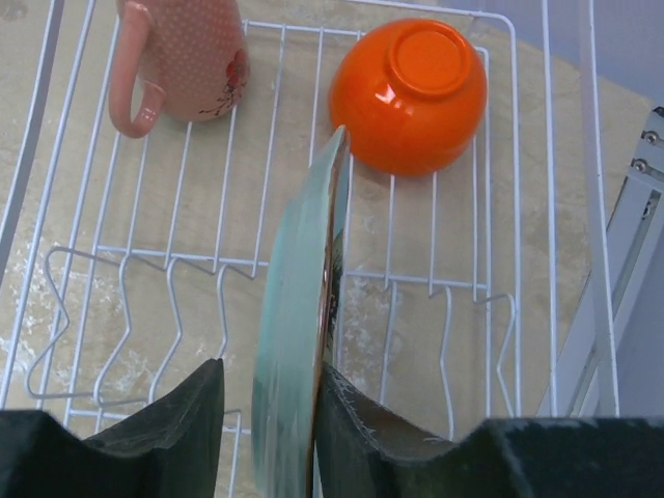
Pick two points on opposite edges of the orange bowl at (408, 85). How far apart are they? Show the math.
True span ≈ 10.1 cm
Edge pixels: (356, 43), (463, 150)
Apparent span = √((463 − 356)² + (150 − 43)²) = 151 px
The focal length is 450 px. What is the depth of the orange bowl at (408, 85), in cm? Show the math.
Depth = focal length × true span / apparent span = 450 × 10.1 / 151 = 30.1 cm
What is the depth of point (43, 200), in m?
0.335
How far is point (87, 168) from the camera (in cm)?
34.5
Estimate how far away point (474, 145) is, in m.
0.353
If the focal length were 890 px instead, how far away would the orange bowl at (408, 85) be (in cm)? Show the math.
Depth = focal length × true span / apparent span = 890 × 10.1 / 151 = 59.5 cm
